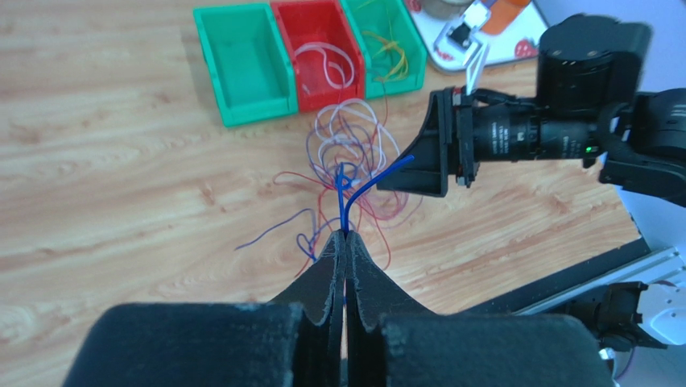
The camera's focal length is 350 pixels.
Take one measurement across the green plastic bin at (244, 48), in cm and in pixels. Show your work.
Real size: about 12.1 cm
Opposite edges: (208, 70), (285, 50)
Size in the image = sqrt((285 - 208)^2 + (70 - 50)^2) = 80 px
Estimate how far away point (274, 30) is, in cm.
55.0
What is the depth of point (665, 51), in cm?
64.5
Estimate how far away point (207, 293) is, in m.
0.482
